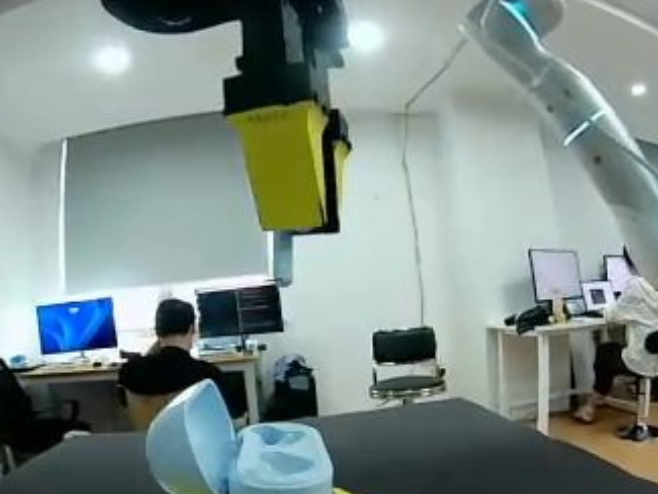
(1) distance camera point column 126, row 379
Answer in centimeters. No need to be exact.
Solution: 152 cm from the camera.
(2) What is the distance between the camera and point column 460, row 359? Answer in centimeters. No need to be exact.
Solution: 274 cm or so.
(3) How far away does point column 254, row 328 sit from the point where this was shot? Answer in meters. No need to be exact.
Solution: Somewhere near 2.57 m.
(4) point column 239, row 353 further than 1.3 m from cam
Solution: yes
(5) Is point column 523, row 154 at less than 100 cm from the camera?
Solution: no
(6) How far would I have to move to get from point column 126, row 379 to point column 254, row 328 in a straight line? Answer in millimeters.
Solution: Looks like 1110 mm.
